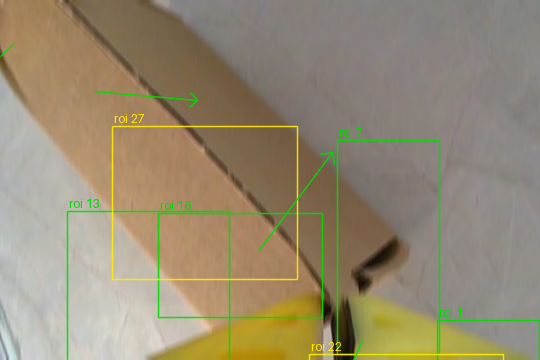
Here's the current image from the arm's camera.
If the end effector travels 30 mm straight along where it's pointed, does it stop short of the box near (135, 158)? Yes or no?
yes
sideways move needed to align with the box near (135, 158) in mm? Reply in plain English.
Measured left/right from the fingertips, the box near (135, 158) sits 62 mm left.
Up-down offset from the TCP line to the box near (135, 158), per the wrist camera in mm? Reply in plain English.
Seen from the wrist camera, the box near (135, 158) sits off the gripper axis vertically, at 7 mm up.
